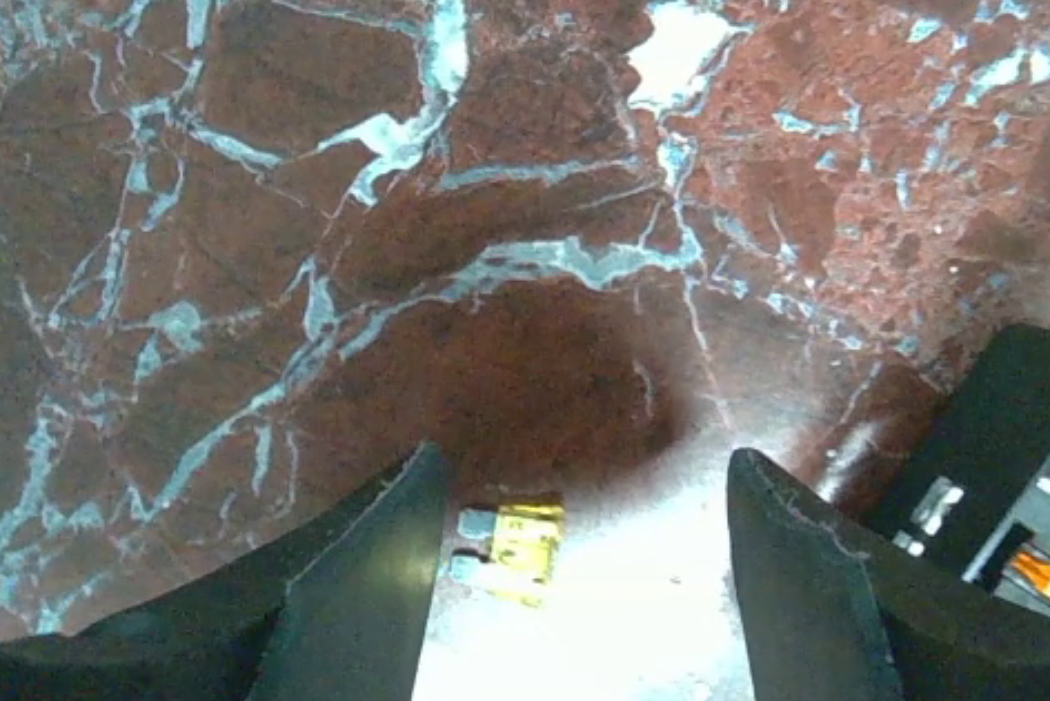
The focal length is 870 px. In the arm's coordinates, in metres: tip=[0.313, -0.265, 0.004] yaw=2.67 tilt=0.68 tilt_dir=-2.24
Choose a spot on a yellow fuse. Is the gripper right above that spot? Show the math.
Yellow fuse: pixel (528, 535)
Where the gripper would land: (545, 441)
Error right in the image ≈ -0.003 m
Error up in the image ≈ -0.017 m
Image right, in the arm's axes = (cos(yaw), sin(yaw)) = (cos(2.67), sin(2.67)) = (-0.891, 0.454)
Image up, in the arm's axes = (-sin(yaw), cos(yaw)) = (-0.454, -0.891)
Move = error right · image right + error up · image up = -0.003 · (-0.891, 0.454) + (-0.017) · (-0.454, -0.891) = (0.010, 0.014) m
New position = tip + move = (0.313, -0.265) + (0.010, 0.014) = (0.323, -0.251) m
Length of the move = √(0.010² + 0.014²) = 0.017 m
Lined up (within 0.02 m)? 0.017 < 0.02, so yes
